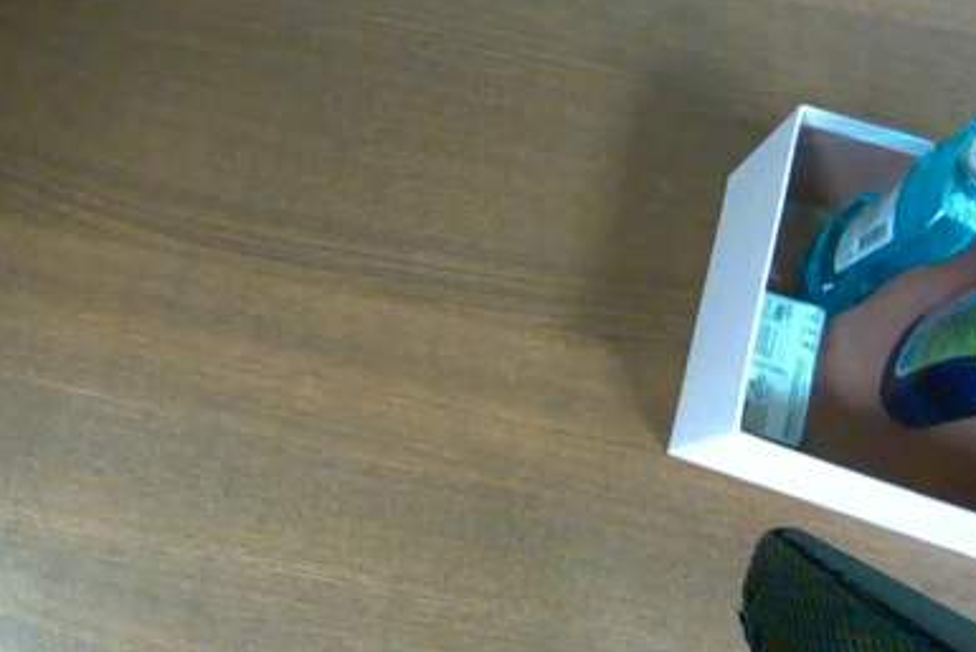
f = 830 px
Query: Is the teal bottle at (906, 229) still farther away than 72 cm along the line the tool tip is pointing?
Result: nope
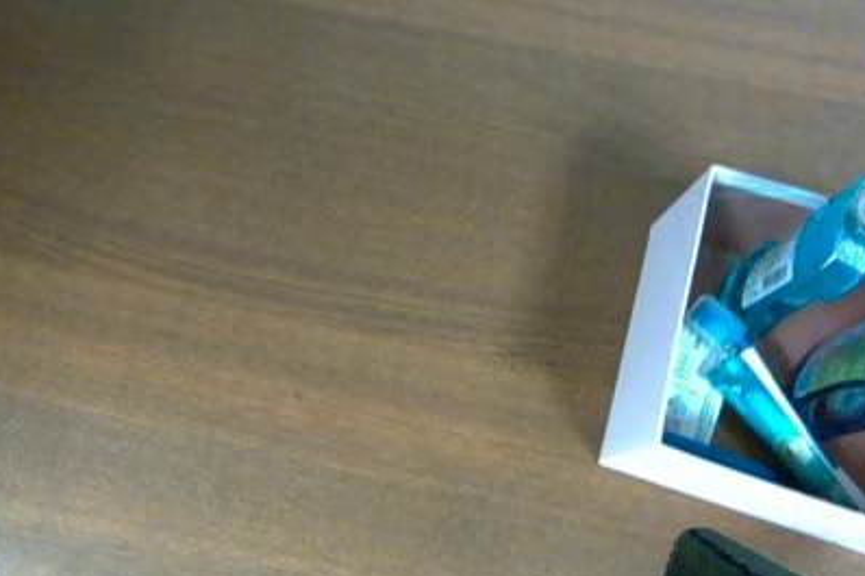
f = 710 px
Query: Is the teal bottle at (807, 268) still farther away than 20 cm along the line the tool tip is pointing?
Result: yep
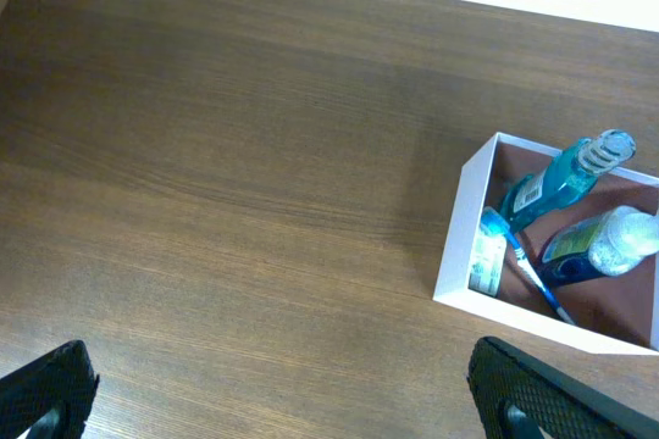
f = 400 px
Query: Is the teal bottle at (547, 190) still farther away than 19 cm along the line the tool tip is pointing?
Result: yep
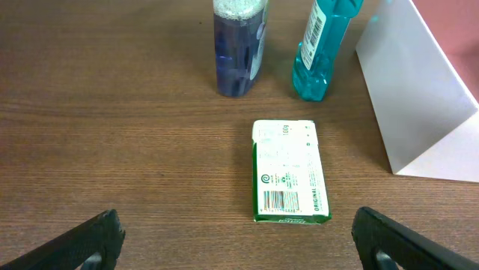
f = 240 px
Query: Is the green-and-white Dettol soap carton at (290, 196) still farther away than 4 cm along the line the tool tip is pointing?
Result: yep
